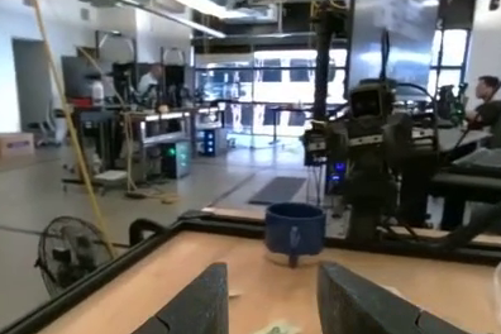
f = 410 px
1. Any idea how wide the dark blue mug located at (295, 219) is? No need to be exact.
10 centimeters or so.
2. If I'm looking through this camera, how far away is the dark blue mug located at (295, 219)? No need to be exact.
About 65 centimeters from the camera.
